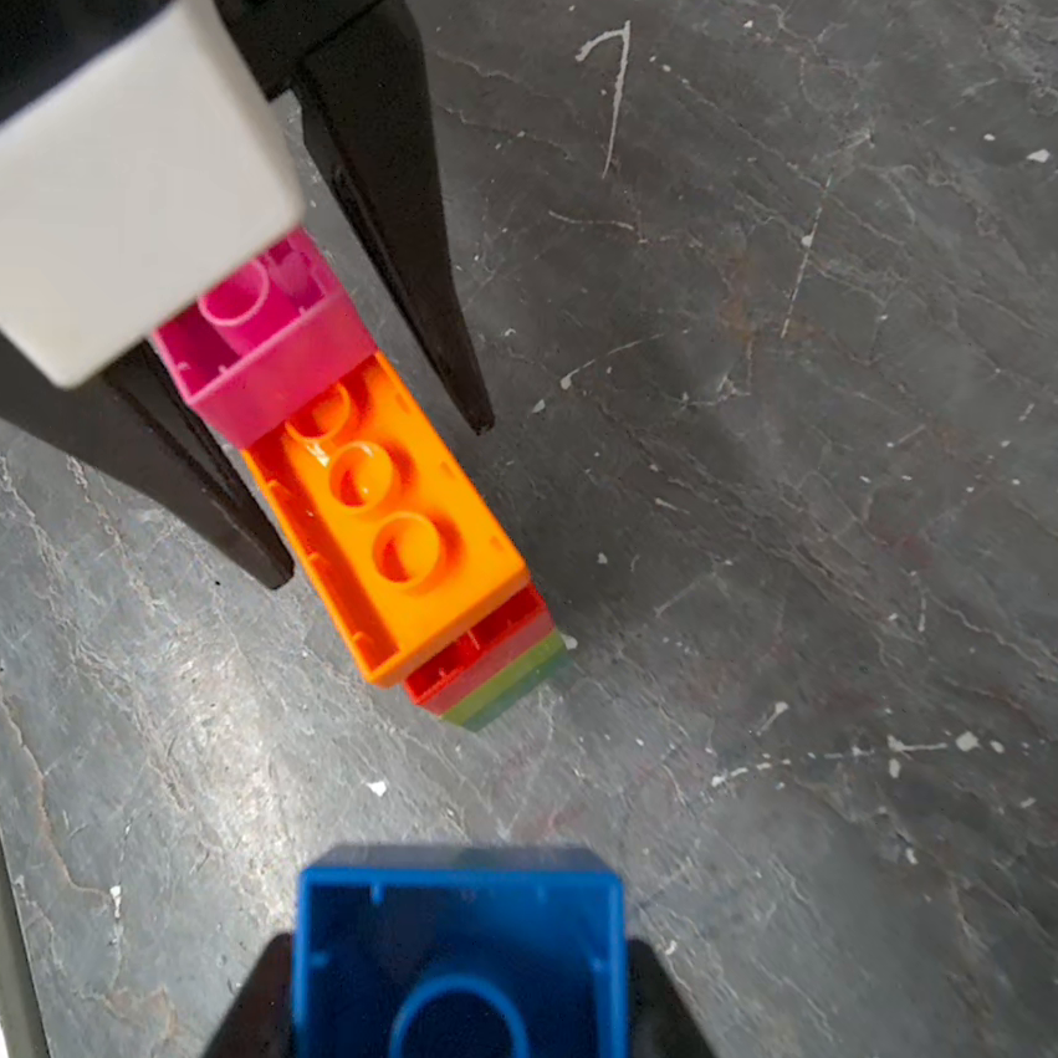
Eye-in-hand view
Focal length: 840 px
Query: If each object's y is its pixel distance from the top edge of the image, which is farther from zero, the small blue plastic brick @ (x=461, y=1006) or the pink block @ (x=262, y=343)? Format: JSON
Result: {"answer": "the small blue plastic brick"}
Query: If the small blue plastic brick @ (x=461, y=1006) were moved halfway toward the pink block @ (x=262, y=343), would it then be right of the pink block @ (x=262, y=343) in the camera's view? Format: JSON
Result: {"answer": "yes"}
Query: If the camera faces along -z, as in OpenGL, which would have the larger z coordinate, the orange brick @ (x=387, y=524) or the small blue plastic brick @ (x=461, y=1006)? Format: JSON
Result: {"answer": "the small blue plastic brick"}
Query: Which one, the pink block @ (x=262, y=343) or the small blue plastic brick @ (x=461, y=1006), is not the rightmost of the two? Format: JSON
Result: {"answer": "the pink block"}
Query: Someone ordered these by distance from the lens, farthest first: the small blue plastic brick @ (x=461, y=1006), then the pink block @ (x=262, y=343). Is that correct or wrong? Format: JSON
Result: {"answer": "wrong"}
